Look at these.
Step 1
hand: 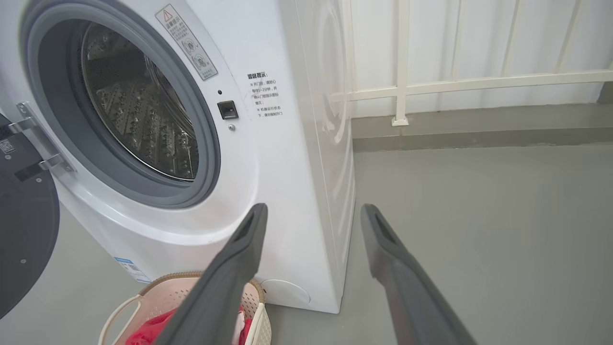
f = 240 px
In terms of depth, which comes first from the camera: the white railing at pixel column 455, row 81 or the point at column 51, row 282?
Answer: the point at column 51, row 282
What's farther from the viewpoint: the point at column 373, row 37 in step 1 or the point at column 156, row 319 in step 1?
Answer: the point at column 373, row 37 in step 1
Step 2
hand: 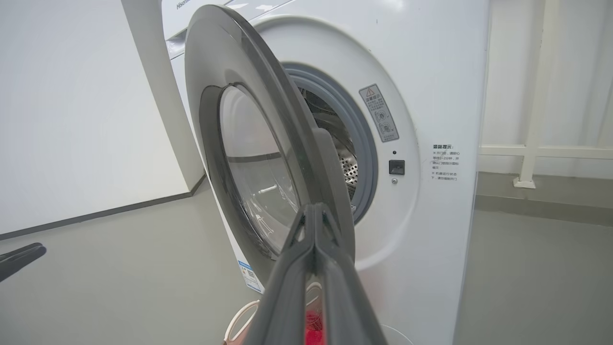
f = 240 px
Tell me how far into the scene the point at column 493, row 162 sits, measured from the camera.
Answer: 0.953 meters
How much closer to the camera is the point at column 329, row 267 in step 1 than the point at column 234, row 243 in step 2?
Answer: 0.303 meters
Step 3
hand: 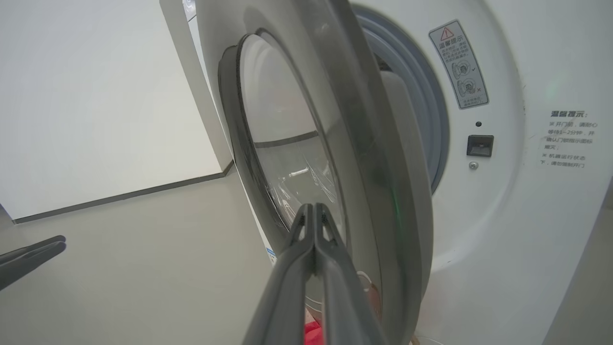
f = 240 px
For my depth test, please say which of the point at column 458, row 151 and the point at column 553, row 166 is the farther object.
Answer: the point at column 458, row 151
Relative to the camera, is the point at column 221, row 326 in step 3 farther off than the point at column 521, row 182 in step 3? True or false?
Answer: true
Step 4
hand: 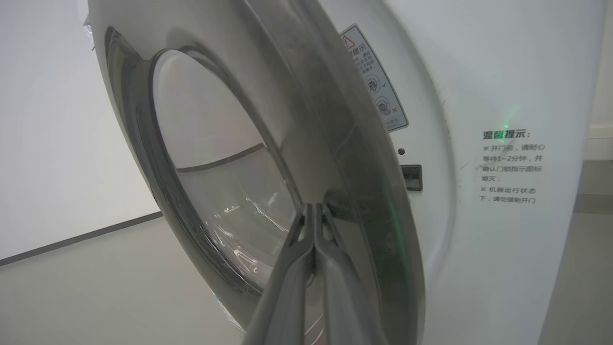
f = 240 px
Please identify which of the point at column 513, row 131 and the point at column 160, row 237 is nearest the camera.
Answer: the point at column 513, row 131
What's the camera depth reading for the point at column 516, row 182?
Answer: 0.126 meters
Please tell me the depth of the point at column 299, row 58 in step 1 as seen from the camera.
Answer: 0.241 meters
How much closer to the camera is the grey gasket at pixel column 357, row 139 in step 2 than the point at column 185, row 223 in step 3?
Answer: 0.756 meters
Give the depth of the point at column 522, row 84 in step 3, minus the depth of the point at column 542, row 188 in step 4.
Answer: 0.056 meters
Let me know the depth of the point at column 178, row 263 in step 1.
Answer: 0.502 meters
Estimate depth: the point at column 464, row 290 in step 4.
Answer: 0.171 meters
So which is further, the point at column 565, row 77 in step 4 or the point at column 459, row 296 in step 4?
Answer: the point at column 459, row 296 in step 4
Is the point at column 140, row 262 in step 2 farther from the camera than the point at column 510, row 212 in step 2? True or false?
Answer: true
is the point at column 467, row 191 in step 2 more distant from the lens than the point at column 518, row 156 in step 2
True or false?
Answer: false
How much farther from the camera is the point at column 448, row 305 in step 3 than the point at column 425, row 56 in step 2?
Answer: 0.066 meters
